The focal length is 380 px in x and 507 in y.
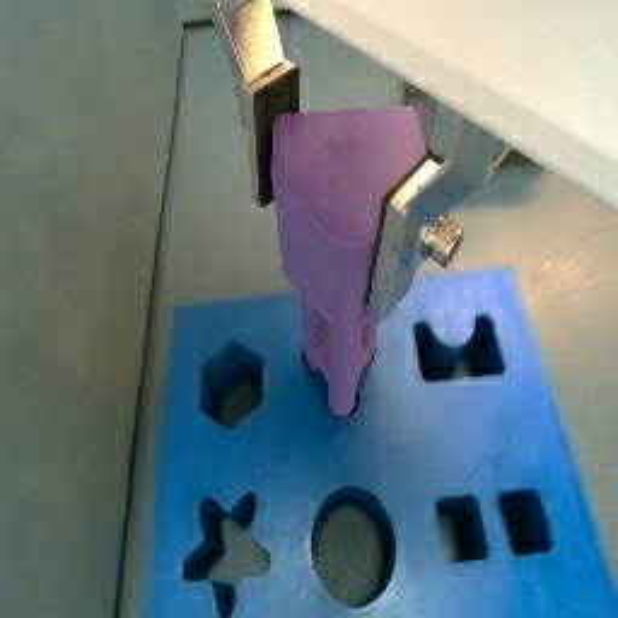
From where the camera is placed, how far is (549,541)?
19.1 centimetres

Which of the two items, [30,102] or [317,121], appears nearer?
[317,121]

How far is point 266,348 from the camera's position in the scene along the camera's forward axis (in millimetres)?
242

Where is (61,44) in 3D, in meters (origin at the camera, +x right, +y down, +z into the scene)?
(-0.207, -0.173, 0.323)

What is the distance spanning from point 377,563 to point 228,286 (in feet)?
0.638

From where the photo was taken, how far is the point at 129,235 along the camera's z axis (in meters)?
0.318

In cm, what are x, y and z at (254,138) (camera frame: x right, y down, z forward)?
(-1.8, -5.0, 14.6)

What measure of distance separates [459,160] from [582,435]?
240 millimetres

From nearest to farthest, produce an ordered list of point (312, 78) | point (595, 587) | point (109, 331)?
point (595, 587) < point (109, 331) < point (312, 78)

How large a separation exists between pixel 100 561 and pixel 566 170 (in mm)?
273

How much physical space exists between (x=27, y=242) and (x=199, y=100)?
230 millimetres

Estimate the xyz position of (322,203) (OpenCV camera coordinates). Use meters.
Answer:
(0.007, -0.028, 0.132)

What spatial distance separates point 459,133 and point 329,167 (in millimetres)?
55

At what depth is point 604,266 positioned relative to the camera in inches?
12.00

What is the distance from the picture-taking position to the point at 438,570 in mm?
188

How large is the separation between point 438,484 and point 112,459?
0.685 ft

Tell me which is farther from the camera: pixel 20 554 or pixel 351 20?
pixel 20 554

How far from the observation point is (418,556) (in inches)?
7.51

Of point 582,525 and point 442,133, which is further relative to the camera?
point 582,525

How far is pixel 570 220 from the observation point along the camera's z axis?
32.5 centimetres

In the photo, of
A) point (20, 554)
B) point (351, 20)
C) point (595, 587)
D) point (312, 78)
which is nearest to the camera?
point (351, 20)

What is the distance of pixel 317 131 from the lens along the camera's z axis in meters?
0.144

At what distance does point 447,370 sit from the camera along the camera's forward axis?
0.258m
